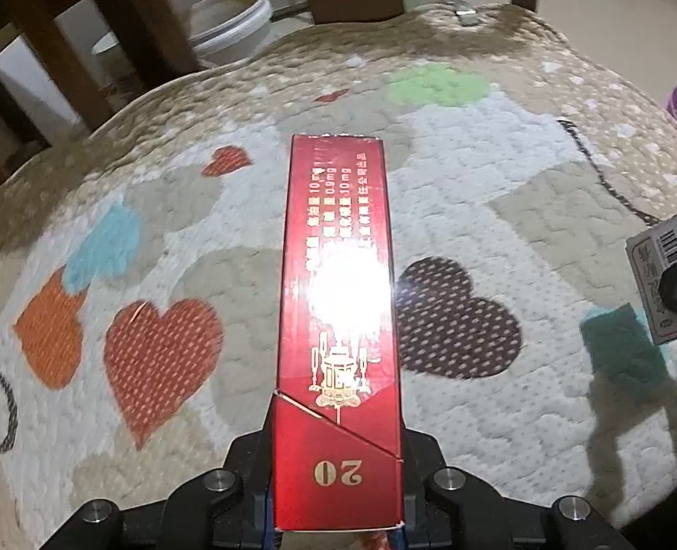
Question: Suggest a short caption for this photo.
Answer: Gripper holding a box above patterned fabric

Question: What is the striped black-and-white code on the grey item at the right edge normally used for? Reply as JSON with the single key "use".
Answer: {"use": "being scanned to identify a product"}

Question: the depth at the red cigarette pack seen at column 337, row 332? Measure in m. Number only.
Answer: 0.076

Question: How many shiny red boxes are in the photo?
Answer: There is one shiny red box.

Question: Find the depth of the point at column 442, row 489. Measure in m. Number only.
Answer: 0.072

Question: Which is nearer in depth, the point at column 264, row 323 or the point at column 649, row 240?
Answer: point at column 649, row 240

